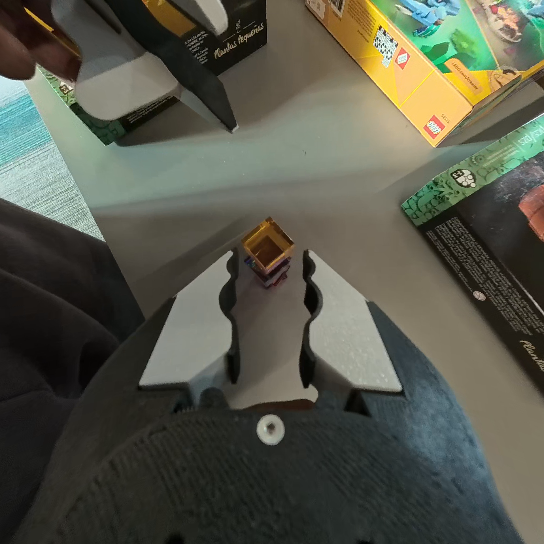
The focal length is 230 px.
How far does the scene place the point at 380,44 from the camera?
27.2cm

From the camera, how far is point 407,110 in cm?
29.0

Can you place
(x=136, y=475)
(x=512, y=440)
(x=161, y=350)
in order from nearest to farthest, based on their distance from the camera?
(x=136, y=475)
(x=161, y=350)
(x=512, y=440)

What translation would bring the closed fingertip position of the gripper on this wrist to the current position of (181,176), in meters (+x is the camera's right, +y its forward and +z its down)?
(-0.114, 0.134, -0.106)

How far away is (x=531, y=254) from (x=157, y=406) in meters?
0.300

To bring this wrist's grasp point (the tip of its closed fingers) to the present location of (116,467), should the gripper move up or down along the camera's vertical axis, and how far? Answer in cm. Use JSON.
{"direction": "down", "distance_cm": 5.2}

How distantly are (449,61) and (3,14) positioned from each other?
35.4cm

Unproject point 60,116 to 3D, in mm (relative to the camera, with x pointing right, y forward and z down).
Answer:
(-279, 302, -205)

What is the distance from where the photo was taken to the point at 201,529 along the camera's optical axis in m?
0.038

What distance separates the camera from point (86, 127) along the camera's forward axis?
29.9cm

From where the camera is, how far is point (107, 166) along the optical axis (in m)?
0.289

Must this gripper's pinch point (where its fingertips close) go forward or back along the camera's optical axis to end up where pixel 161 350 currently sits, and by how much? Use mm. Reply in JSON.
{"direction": "back", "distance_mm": 81}

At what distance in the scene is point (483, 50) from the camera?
0.240 meters

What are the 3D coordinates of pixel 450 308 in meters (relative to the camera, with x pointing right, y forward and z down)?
(0.198, 0.253, 0.041)

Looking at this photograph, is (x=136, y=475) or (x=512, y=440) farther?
(x=512, y=440)

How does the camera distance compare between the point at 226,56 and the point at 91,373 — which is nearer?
the point at 91,373

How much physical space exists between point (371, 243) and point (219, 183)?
0.198 meters

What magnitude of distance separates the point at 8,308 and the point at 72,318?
44mm

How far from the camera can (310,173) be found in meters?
0.285

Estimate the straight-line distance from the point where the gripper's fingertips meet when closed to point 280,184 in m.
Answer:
0.162

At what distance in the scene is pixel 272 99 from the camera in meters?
0.305

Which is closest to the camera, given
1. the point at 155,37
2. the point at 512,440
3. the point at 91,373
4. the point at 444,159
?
the point at 155,37

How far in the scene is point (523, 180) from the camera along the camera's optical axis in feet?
0.701

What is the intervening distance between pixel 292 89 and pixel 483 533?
0.395 metres

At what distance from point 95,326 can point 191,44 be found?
12.70 inches

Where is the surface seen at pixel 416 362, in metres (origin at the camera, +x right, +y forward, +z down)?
(0.044, 0.069, 0.027)
